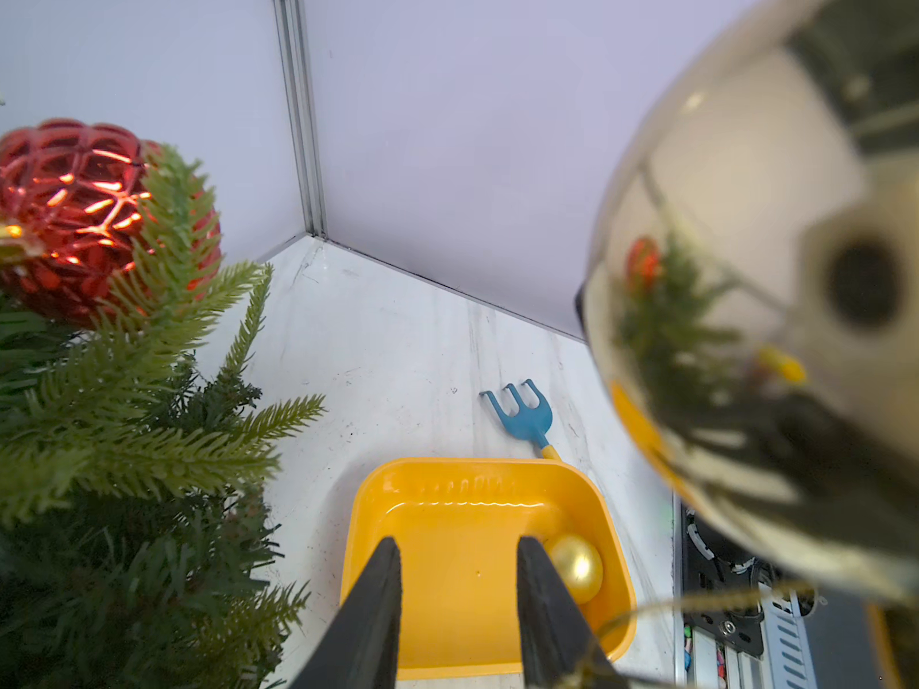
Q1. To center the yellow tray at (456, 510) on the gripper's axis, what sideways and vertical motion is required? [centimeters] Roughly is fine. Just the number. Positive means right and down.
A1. (-1, 26)

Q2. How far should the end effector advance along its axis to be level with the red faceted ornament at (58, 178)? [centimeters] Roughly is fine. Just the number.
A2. 4

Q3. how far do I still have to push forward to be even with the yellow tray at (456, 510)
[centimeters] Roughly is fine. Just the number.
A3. 24

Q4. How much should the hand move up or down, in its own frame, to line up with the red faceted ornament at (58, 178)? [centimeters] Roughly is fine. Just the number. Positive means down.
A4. -8

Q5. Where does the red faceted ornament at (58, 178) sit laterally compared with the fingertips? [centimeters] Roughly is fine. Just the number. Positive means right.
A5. -10

